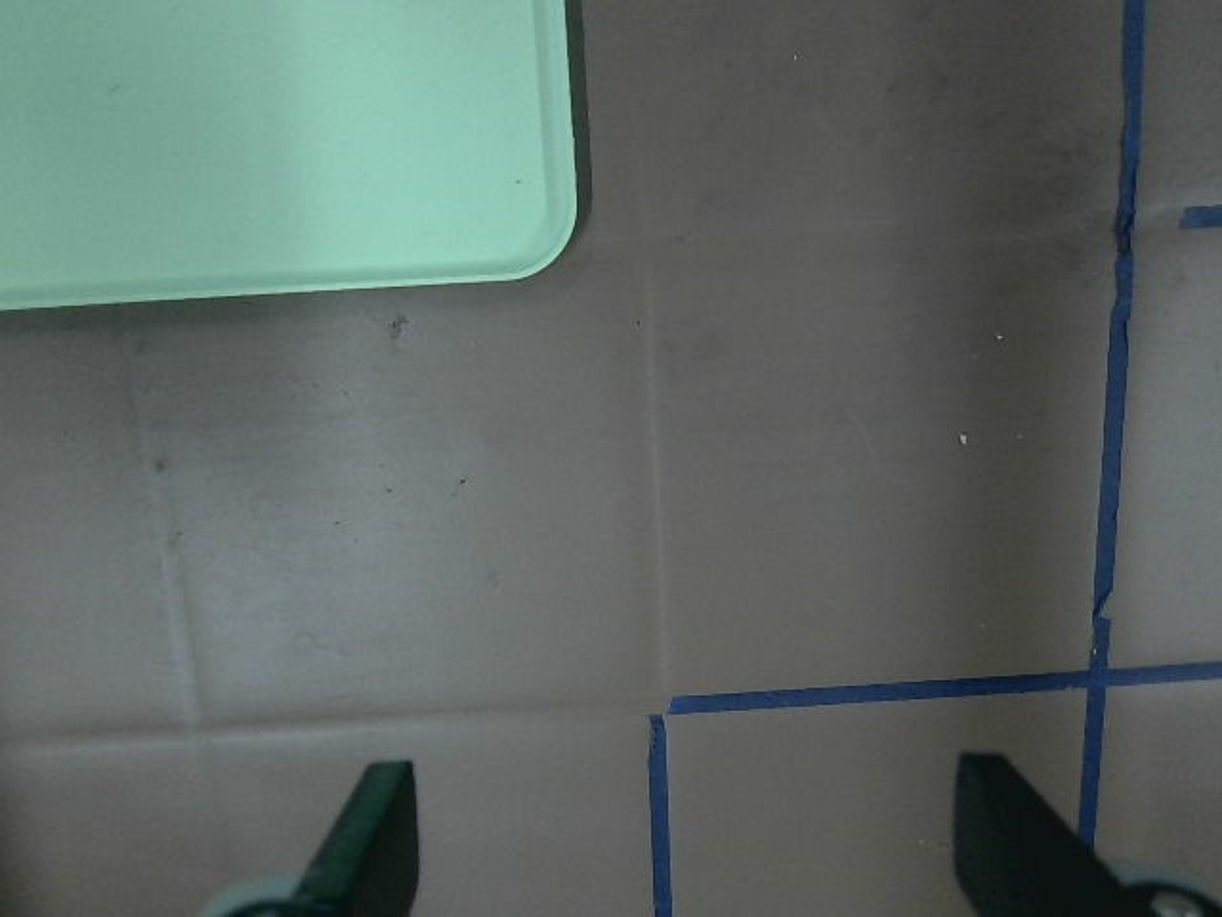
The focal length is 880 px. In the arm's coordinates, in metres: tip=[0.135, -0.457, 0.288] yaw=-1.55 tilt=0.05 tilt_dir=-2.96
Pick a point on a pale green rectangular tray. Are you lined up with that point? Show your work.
Pale green rectangular tray: at (201, 148)
Where the gripper would land: (636, 490)
Error right in the picture: about -0.201 m
Error up in the picture: about 0.168 m
Picture right, in the arm's axes = (cos(yaw), sin(yaw)) = (cos(-1.55), sin(-1.55)) = (0.021, -1.000)
Picture up, in the arm's axes = (-sin(yaw), cos(yaw)) = (1.000, 0.021)
Move = error right * picture right + error up * picture up = -0.201 * (0.021, -1.000) + 0.168 * (1.000, 0.021) = (0.164, 0.205) m
New position = tip + move = (0.135, -0.457) + (0.164, 0.205) = (0.299, -0.252) m
Length of the move = sqrt(0.164^2 + 0.205^2) = 0.263 m
Lined up (within 0.02 m)? 0.263 >= 0.02, so no
